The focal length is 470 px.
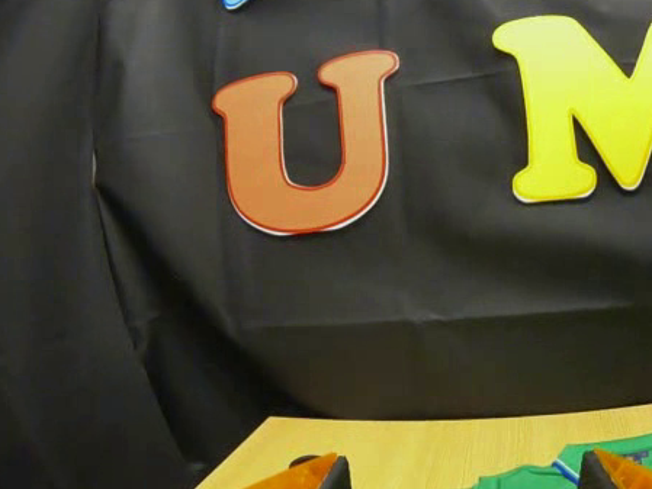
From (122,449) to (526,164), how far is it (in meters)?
0.832

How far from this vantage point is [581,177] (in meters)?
0.516

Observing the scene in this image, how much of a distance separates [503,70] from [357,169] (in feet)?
0.830

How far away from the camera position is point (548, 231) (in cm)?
54.0

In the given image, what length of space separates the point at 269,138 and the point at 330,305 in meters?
0.302

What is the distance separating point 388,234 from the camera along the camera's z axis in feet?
2.063

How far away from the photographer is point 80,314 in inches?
28.38

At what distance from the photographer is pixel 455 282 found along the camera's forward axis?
23.43 inches

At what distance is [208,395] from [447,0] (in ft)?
2.717

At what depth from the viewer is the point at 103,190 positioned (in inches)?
31.07

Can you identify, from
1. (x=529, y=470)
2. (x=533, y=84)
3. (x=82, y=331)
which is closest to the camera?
(x=529, y=470)

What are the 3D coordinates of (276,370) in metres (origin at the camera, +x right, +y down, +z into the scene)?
(-0.087, 0.224, 0.721)

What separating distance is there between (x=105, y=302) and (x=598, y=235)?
0.791m

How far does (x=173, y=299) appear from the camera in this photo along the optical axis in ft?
2.540

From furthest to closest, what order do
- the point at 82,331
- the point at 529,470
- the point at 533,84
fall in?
the point at 82,331 → the point at 533,84 → the point at 529,470

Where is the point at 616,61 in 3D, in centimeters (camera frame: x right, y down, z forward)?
(35.8, -28.9, 48.0)

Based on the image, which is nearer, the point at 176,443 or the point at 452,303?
the point at 452,303

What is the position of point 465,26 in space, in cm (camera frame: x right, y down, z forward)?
(17.3, -35.9, 57.7)

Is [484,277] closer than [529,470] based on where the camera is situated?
No

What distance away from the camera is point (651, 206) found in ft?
1.563

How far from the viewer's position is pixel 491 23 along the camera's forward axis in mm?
558

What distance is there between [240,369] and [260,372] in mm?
42

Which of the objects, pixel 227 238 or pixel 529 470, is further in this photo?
pixel 227 238
